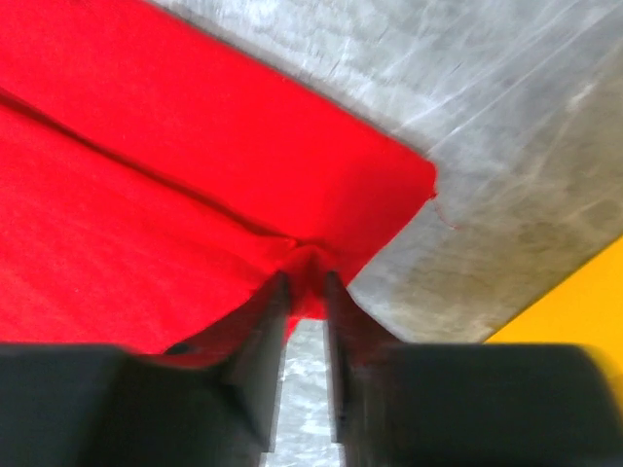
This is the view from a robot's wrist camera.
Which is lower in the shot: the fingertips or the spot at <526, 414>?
The spot at <526, 414>.
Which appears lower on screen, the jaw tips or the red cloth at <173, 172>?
The jaw tips.
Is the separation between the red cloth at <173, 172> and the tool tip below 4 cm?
No.
